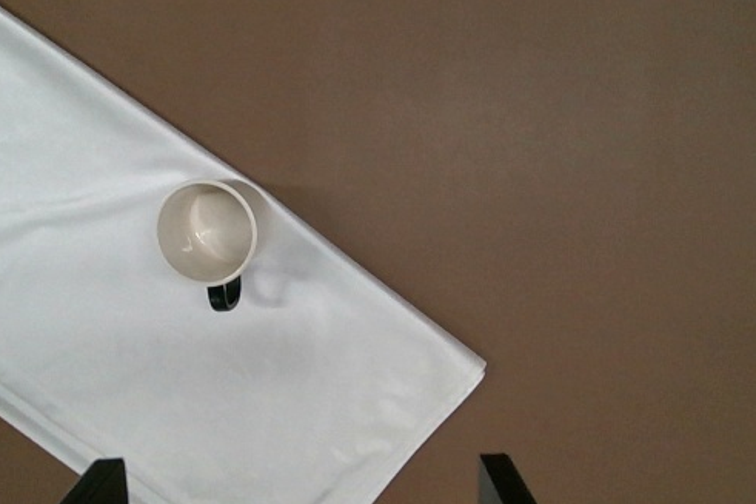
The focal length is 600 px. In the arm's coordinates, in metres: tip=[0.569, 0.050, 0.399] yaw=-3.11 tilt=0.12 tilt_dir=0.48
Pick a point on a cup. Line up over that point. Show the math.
Cup: at (208, 222)
Spot straight below the gripper: (373, 245)
Error right in the image ~ -0.142 m
Error up in the image ~ 0.022 m
Image right, in the arm's axes = (cos(yaw), sin(yaw)) = (cos(-3.11), sin(-3.11)) = (-1.000, -0.032)
Image up, in the arm's axes = (-sin(yaw), cos(yaw)) = (0.032, -1.000)
Move = error right * image right + error up * image up = -0.142 * (-1.000, -0.032) + 0.022 * (0.032, -1.000) = (0.143, -0.017) m
Goal = tip + move = (0.569, 0.050) + (0.143, -0.017) = (0.712, 0.033) m
Distance to move = sqrt(0.143**2 + (-0.017)**2) = 0.144 m
Lined up before moving (within 0.02 m)? 0.144 >= 0.02, so no
